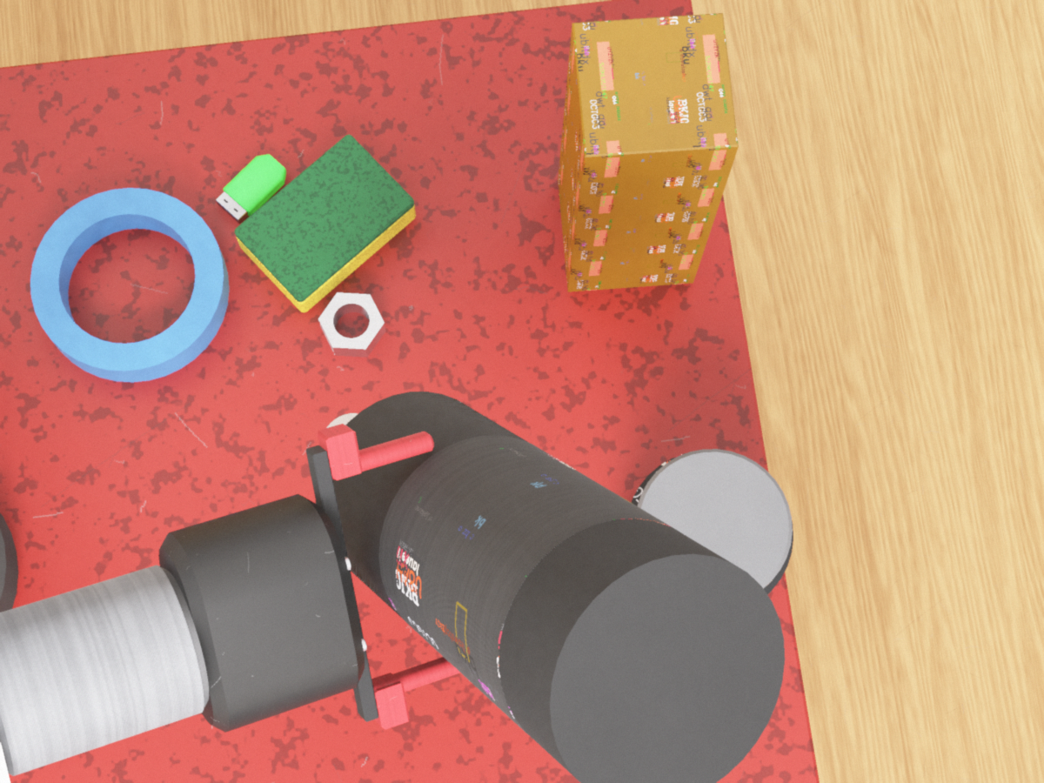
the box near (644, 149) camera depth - 87.7 cm
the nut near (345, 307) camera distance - 106.0 cm
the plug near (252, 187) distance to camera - 107.8 cm
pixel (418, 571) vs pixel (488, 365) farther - pixel (488, 365)
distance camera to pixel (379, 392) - 106.0 cm
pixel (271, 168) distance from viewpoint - 108.2 cm
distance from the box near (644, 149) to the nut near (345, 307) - 24.9 cm
